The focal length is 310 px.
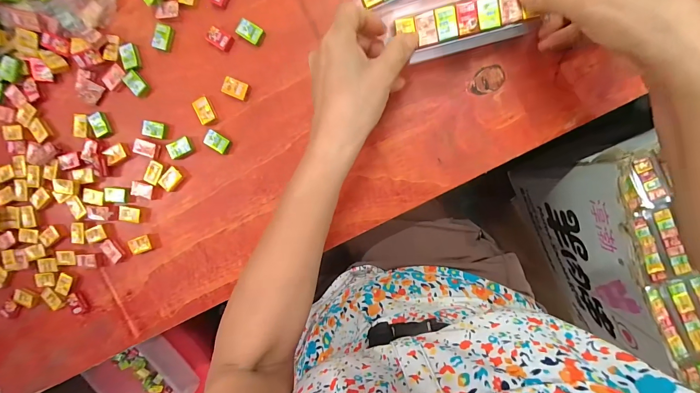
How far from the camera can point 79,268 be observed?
1.131ft

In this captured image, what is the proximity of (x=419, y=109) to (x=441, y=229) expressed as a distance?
0.151 metres

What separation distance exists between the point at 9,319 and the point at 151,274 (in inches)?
7.54

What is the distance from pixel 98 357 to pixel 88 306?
63 mm

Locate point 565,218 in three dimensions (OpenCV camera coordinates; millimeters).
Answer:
(317, 33, 450)

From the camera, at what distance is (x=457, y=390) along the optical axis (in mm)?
203

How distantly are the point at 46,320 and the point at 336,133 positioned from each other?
1.382 feet

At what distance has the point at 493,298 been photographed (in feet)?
1.088

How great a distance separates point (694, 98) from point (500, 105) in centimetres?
12.3

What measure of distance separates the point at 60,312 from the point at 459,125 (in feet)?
1.611

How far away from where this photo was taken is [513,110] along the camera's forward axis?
0.289m

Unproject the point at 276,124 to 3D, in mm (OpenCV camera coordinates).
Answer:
(-77, -76, 321)

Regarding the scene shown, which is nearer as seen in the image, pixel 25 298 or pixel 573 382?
pixel 573 382

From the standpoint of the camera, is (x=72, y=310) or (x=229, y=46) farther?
(x=72, y=310)

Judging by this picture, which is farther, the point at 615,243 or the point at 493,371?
the point at 615,243

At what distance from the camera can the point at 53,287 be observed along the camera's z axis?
352mm

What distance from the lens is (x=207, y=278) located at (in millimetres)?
340

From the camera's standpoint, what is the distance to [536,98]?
0.936 feet

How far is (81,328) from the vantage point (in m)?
0.361

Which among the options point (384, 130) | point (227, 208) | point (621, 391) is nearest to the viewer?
point (621, 391)

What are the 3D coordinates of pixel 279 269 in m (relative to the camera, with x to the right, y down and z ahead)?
(-0.055, 0.057, 0.239)

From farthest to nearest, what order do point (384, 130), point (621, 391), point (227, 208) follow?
point (227, 208) → point (384, 130) → point (621, 391)

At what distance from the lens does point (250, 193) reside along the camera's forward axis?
0.327 metres
